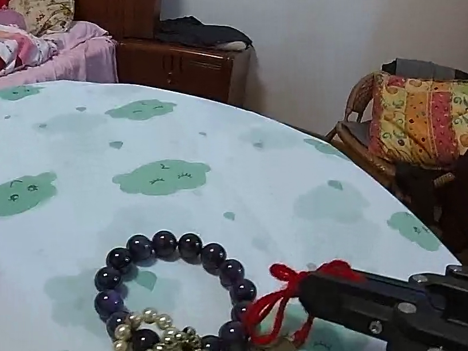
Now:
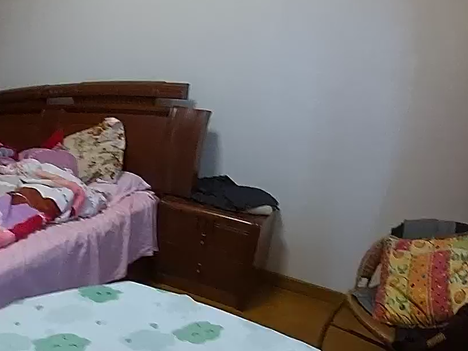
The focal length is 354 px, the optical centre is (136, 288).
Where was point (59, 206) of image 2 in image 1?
[3, 58]
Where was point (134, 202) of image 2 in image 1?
[90, 46]
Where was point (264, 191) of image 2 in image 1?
[235, 29]
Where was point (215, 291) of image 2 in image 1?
hidden
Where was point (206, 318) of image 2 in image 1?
[154, 97]
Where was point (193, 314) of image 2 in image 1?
[137, 95]
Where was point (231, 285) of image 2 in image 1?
hidden
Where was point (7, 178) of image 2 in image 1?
out of view
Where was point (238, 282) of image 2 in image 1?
hidden
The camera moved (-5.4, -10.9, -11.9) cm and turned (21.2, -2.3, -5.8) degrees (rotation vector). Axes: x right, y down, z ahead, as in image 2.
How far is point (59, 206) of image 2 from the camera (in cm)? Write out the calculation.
Match in image 1: (3, 58)
Lens distortion: too large to triangulate
Estimated depth ≈ 133.3 cm
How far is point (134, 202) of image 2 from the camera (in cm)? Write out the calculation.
Match in image 1: (90, 46)
Lens distortion: too large to triangulate
Estimated depth ≈ 163.9 cm
